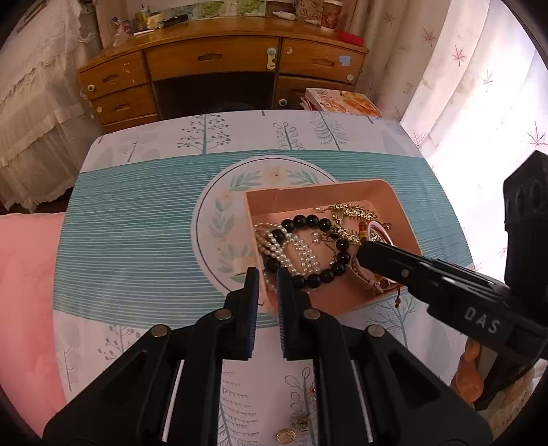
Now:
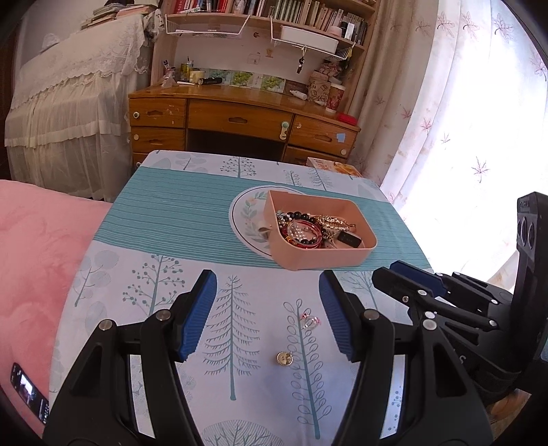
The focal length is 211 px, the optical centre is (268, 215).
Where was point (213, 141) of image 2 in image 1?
[187, 87]
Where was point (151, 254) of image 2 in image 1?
[109, 324]
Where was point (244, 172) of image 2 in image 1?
[212, 140]
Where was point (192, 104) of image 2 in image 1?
[151, 53]
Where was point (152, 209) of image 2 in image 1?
[96, 248]
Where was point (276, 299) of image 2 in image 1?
[275, 373]
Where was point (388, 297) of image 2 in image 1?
[422, 330]
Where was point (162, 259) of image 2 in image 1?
[121, 332]
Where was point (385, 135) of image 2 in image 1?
[402, 59]
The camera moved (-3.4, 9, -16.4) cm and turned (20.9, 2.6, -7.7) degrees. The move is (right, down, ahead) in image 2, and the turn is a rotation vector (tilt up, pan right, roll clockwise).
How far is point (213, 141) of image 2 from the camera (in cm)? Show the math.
In image 1: (187, 87)
Lens distortion: too large to triangulate
Estimated depth ≈ 98.5 cm
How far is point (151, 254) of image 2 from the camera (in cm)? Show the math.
In image 1: (109, 324)
Lens distortion: too large to triangulate
Estimated depth ≈ 26.8 cm
